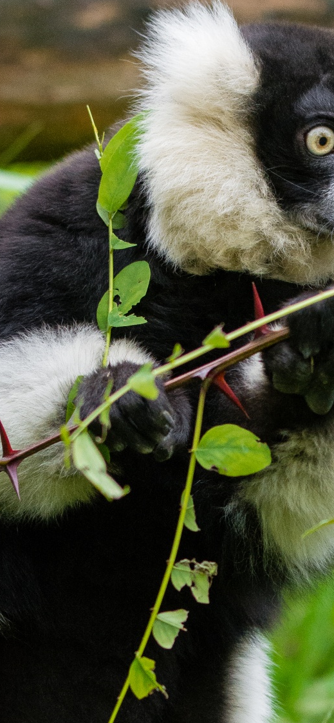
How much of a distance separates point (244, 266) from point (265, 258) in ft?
0.34

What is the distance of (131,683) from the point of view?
16.8 feet

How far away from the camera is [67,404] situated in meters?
5.10

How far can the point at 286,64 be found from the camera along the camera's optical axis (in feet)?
23.3

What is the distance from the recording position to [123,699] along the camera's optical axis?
6.66 metres

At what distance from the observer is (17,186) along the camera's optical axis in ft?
29.1

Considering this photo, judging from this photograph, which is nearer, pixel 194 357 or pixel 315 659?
pixel 194 357

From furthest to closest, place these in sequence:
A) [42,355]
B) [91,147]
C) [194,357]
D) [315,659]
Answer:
[315,659] → [91,147] → [42,355] → [194,357]

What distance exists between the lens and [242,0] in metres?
13.0

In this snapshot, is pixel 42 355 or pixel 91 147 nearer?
pixel 42 355

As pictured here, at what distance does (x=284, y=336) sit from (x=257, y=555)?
1798mm

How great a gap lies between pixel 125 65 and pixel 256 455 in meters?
7.99

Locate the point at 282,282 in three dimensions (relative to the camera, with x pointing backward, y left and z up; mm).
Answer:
(-6869, -316, 218)

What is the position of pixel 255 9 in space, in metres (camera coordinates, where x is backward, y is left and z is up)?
(-12.99, -0.46, 1.82)

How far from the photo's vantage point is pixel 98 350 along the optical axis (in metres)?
6.14

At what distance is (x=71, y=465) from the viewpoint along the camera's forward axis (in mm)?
5573

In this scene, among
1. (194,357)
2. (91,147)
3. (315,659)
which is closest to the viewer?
(194,357)

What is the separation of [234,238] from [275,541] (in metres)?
0.84

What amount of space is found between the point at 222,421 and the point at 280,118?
3.45 ft

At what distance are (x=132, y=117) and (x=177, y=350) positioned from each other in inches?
52.9

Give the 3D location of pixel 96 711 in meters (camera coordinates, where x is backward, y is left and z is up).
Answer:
(-6.67, 0.19, -0.94)

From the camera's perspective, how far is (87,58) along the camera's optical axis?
12.7 meters

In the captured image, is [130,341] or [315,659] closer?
[130,341]
